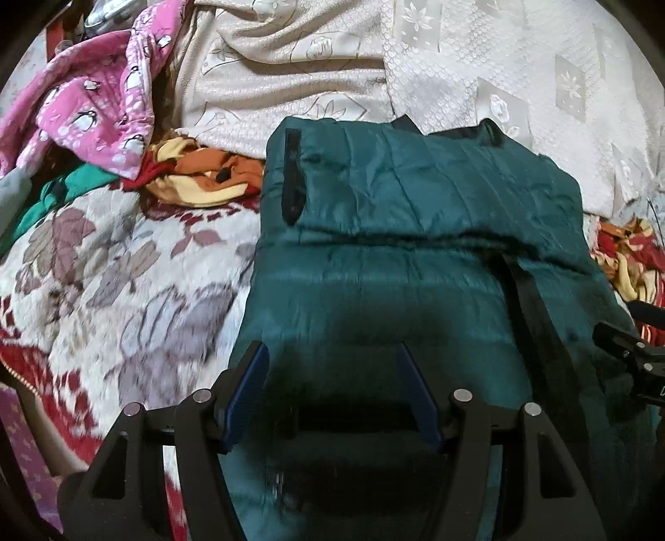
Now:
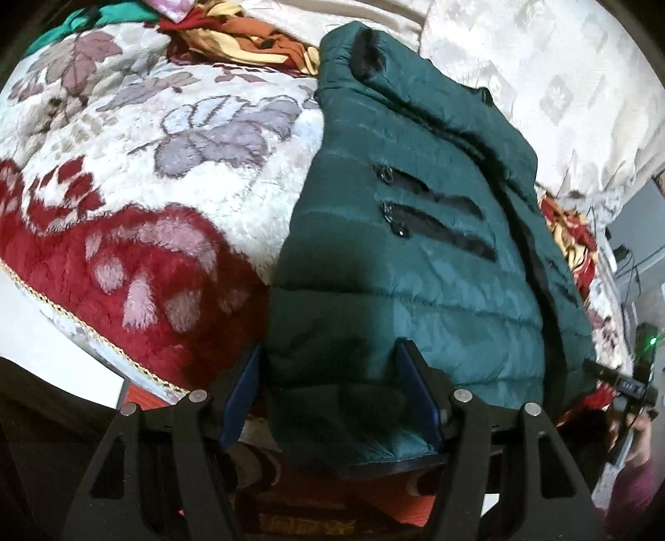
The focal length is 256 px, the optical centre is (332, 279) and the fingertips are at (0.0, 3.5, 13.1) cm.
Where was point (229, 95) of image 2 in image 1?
[173, 286]
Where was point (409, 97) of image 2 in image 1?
[359, 221]
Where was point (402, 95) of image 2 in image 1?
[348, 225]
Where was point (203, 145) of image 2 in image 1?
[144, 380]
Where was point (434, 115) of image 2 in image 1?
[405, 233]
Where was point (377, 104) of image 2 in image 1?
[314, 258]
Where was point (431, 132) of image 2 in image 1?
[409, 257]
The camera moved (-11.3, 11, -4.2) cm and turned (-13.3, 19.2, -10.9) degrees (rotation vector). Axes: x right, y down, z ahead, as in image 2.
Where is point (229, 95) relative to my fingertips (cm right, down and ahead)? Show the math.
Match in image 1: (173, 286)
Lens distortion: significant, but it mostly cancels in the depth
With the camera's turn undone = (173, 286) rotated by (13.3, -19.2, 10.9) degrees = (13, 163)
Disparity in x = 13 − 229 = -216 px
Pixels from centre = 13 − 332 = -319 px
Depth = (focal length × move right − pixels from centre × move ahead) ÷ disparity = (256 × (-11.3) − (-319) × (-4.2)) ÷ (-216) = (-2892.8 − 1339.8) ÷ (-216) = -4232.6 ÷ (-216) = 19.6 cm
Right of the camera ≈ -10.5 cm
Down from the camera ≈ -18.7 cm
From the fingertips = (right, down, depth) − fingertips = (-10.5, -18.7, 19.6) − (0.0, 3.5, 13.1) = (-10.5, -22.2, 6.5) cm
Between the fingers? no
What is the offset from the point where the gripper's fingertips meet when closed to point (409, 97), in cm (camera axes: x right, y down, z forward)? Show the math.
Match in image 1: (359, 221)
Lens distortion: too large to triangulate
Depth ≈ 22.0 cm
Right of the camera ≈ 8.4 cm
Down from the camera ≈ -20.0 cm
From the fingertips = (right, down, depth) − fingertips = (8.4, -20.0, 22.0) − (0.0, 3.5, 13.1) = (8.4, -23.5, 8.9) cm
Between the fingers? no
